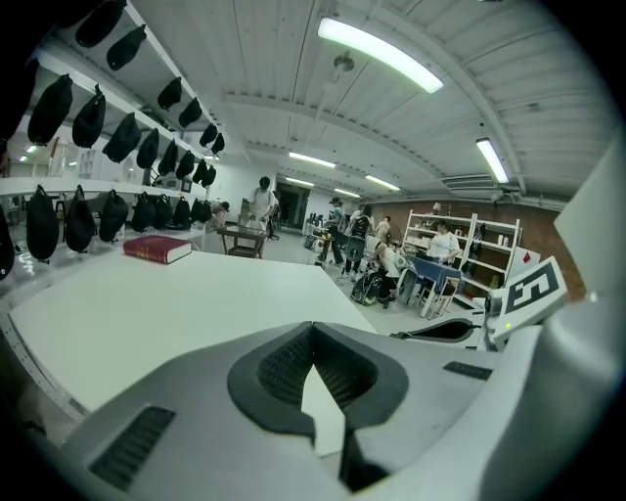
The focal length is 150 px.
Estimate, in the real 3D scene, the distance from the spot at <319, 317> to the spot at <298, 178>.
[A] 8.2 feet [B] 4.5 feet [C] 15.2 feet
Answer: [C]
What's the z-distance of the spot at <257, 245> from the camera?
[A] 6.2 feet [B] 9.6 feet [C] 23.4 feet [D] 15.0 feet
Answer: [A]
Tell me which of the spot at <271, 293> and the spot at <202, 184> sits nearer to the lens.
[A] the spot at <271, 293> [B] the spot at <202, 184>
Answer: [A]
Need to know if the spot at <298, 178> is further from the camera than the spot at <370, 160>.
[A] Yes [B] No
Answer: [A]
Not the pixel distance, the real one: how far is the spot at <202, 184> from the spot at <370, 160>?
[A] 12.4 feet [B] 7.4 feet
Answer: [A]
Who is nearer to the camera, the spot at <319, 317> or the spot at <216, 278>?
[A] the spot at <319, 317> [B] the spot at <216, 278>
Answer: [A]
